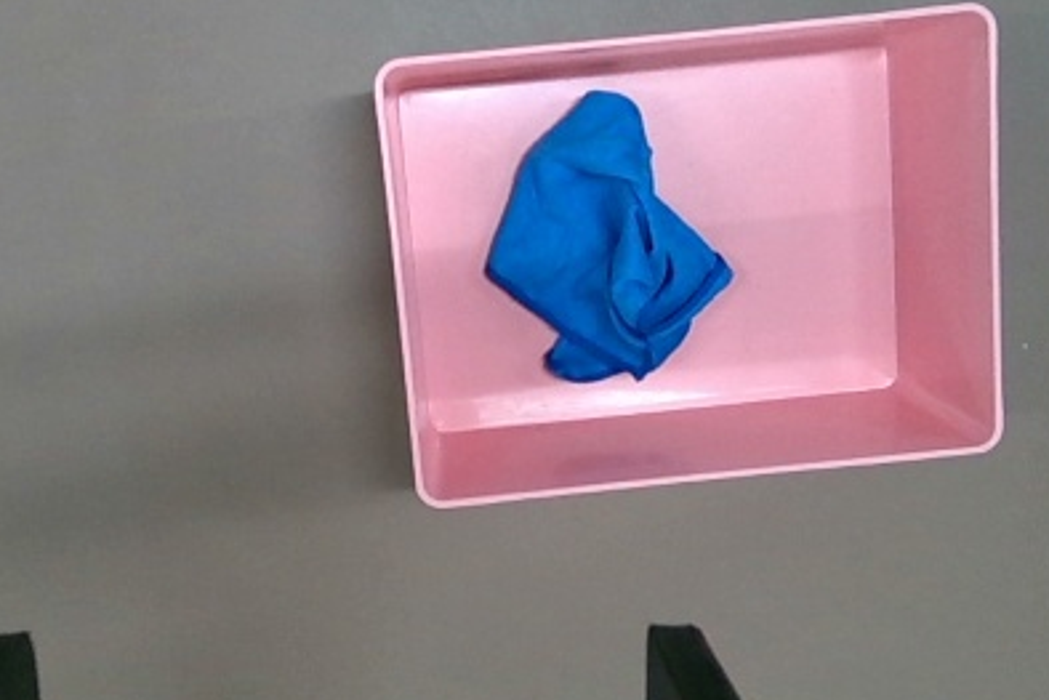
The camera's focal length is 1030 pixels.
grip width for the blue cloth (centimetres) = 10.2
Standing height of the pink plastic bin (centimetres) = 8.1
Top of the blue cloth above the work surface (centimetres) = 5.5
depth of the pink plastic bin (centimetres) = 62.4
